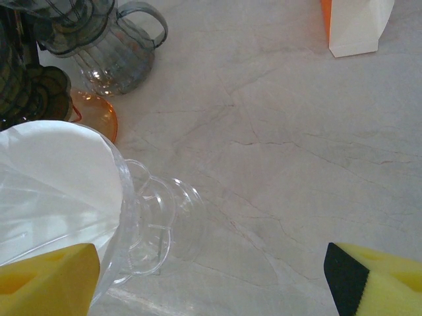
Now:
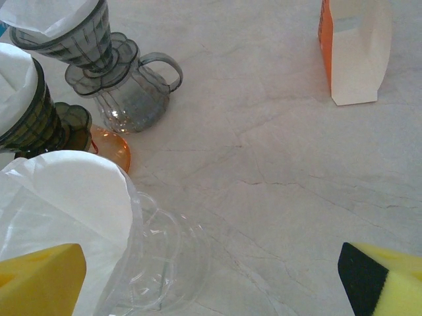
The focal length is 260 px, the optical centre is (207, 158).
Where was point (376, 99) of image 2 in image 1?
[376, 48]
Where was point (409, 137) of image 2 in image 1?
[408, 90]
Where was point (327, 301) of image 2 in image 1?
[320, 254]
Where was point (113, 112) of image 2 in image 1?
[94, 73]
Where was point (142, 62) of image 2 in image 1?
[120, 14]
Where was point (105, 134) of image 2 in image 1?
[88, 98]
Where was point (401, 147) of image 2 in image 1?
[399, 101]
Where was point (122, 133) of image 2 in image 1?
[106, 96]
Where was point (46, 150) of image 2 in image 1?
[24, 118]
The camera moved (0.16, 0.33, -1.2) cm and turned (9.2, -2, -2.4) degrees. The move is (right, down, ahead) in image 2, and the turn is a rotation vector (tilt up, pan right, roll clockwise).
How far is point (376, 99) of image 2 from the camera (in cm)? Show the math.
In image 1: (376, 48)
Lens distortion: small
Without the rotation = (376, 48) rotated by (-9.2, 2, 2.4) degrees = (384, 100)
Shift in x = 384 - 376 = 8 px, too small to triangulate
Depth ≈ 31.2 cm
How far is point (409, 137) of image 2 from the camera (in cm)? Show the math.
In image 1: (408, 90)
Lens distortion: small
Without the rotation = (408, 90) rotated by (-9.2, 2, 2.4) degrees = (419, 140)
Shift in x = 419 - 409 = 10 px
Pixels from centre = 419 - 207 = 212 px
Depth = (focal length × move right - pixels from centre × move ahead) / shift = (260 × 0.16 - 212 × (-1.2)) / 10 = (41.6 - (-254.4)) / 10 = 296 / 10 = 29.6 cm
